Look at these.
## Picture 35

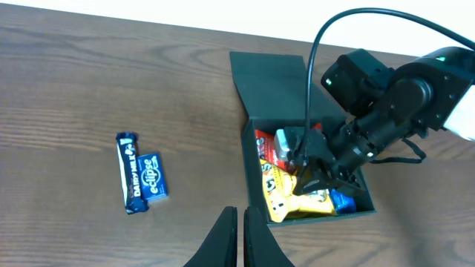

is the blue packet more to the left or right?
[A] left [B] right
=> [A] left
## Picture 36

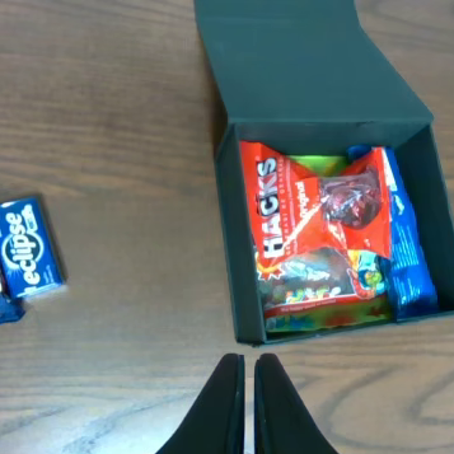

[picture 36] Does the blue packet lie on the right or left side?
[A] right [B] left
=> [B] left
